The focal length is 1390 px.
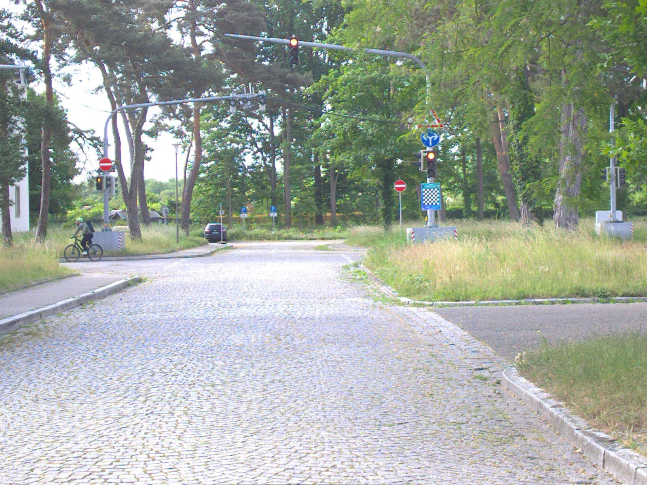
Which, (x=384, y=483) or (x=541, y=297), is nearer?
(x=384, y=483)

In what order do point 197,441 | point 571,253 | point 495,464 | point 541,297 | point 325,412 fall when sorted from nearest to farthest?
point 495,464
point 197,441
point 325,412
point 541,297
point 571,253

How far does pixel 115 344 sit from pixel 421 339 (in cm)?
385

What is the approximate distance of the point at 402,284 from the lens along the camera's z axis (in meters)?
29.9

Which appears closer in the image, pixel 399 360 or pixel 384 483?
pixel 384 483

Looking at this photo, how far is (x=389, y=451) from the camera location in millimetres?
9095

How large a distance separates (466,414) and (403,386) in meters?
1.74

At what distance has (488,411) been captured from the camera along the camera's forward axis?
11.1m

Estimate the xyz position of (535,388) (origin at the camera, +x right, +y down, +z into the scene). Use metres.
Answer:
(1.85, 1.26, 12.11)

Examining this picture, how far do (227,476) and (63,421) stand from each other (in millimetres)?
2759

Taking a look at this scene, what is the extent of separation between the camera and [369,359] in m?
15.0

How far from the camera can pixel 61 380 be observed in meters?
13.2

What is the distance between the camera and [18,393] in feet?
40.8

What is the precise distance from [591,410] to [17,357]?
7989mm

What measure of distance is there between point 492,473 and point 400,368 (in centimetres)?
544

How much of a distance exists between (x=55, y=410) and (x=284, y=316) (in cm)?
955

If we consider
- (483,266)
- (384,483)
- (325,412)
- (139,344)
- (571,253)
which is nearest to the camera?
(384,483)

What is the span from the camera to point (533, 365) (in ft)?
42.7

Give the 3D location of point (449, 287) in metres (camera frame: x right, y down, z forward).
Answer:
(2.32, 0.83, 25.49)

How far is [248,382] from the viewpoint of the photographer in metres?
12.7

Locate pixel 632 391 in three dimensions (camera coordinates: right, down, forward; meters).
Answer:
(2.29, 1.10, 10.34)

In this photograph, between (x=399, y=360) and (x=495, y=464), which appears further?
(x=399, y=360)

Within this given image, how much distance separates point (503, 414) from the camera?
10.9 meters
